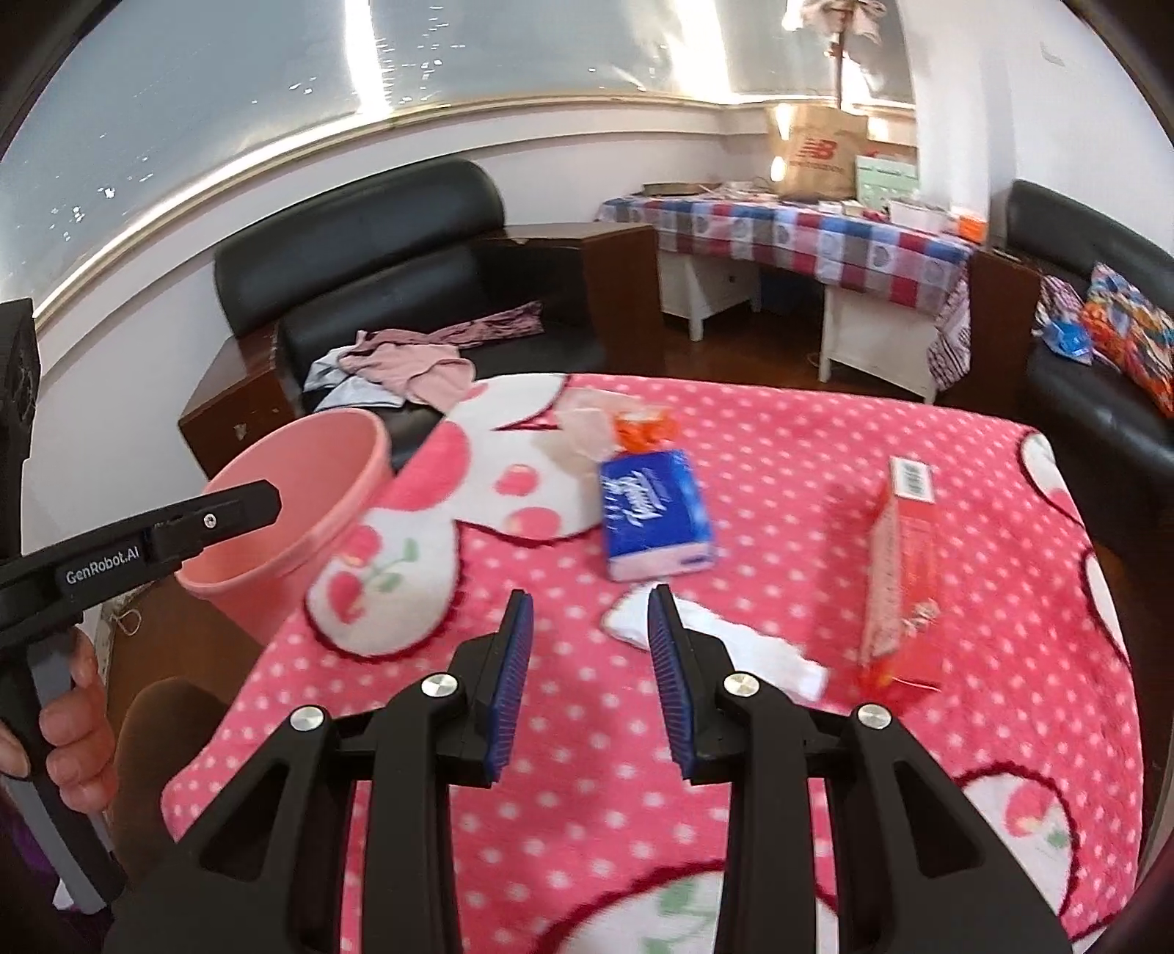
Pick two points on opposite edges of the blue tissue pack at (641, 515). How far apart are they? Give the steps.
Physical span: about 5.3 cm
Endpoints: (602, 521), (705, 507)
Apparent span = sqrt((705 - 602)^2 + (521 - 507)^2) = 104 px
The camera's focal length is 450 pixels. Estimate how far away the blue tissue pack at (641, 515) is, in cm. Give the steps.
Distance = focal length * physical span / apparent span = 450 * 5.3 / 104 = 22.9 cm
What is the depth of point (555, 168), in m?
1.32
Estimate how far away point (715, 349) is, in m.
1.53
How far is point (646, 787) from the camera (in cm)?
15.0
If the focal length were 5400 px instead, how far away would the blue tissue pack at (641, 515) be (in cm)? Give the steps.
Distance = focal length * physical span / apparent span = 5400 * 5.3 / 104 = 275.2 cm
